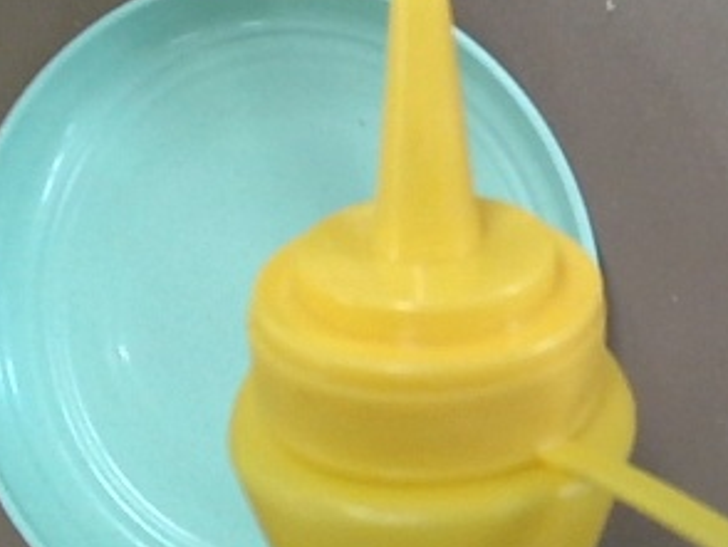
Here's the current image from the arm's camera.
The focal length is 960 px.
How far is point (97, 528) from where the picture was taken?
About 310 millimeters
Which object, the bottle located at (427, 466) or point (134, 132), has more distance to the camera?
Point (134, 132)
Where along the depth axis is point (697, 149), counting from the camera?
About 263 millimeters
How far is point (461, 295) from where the picture was taken?
About 91 millimeters
Work out whether point (466, 370) or point (689, 372) is the more distant one.
Point (689, 372)
Range to point (68, 417)?
About 320 millimeters
